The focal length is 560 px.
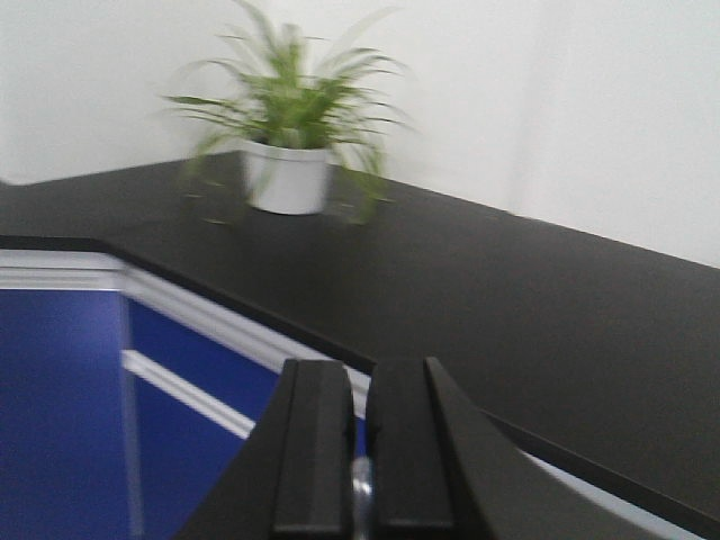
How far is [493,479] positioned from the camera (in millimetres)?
75

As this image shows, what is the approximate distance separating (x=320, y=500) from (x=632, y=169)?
106.6 centimetres

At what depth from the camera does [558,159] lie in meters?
1.070

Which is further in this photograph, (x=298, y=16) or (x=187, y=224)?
(x=298, y=16)

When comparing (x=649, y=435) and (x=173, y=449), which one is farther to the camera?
(x=173, y=449)

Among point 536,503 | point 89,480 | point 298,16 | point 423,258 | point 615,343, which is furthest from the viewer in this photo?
point 298,16

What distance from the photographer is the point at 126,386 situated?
930mm

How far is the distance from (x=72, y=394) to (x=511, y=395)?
71.1cm

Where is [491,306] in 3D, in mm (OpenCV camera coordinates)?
(176, 73, 749)

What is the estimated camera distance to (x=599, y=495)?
500 mm

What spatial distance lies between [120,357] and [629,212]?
0.924m

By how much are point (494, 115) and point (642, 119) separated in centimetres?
26.8

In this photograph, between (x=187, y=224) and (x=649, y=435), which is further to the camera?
(x=187, y=224)

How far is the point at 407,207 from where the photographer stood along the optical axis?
3.615 ft

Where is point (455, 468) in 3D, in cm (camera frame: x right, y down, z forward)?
(1.4, 3.1, 8.0)

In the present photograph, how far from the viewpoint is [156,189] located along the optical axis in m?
1.061

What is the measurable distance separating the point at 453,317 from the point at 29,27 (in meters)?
0.844

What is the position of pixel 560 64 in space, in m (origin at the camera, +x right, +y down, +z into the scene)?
(0.366, -0.343, 1.020)

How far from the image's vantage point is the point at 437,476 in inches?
3.28

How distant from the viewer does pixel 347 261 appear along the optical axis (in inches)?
33.13

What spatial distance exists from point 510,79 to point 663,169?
0.321 m

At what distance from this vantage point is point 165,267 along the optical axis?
778 millimetres

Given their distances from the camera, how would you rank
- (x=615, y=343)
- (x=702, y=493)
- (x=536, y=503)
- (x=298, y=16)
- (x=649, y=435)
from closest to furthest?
(x=536, y=503) → (x=702, y=493) → (x=649, y=435) → (x=615, y=343) → (x=298, y=16)
